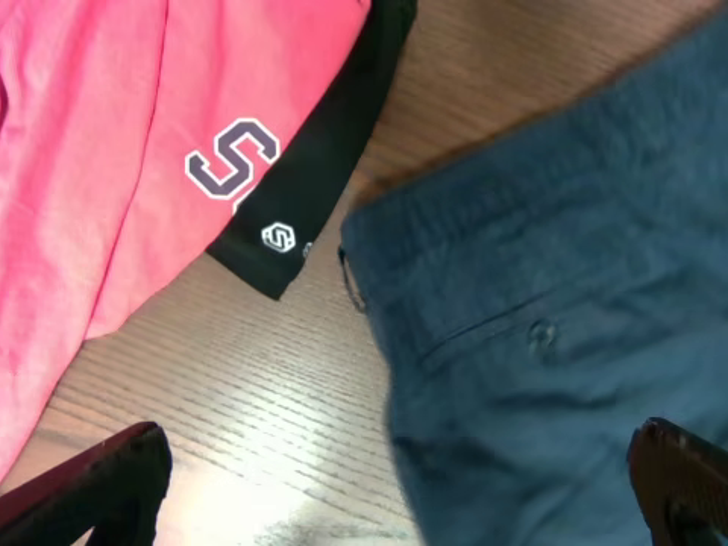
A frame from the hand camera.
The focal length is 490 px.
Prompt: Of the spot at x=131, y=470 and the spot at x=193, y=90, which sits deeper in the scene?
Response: The spot at x=193, y=90

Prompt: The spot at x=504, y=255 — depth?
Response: 29.0 cm

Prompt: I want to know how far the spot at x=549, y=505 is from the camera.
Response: 29.2 cm

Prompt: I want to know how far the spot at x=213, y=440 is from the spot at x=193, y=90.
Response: 20.0 cm

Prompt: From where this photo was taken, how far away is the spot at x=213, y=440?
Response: 29.8 cm

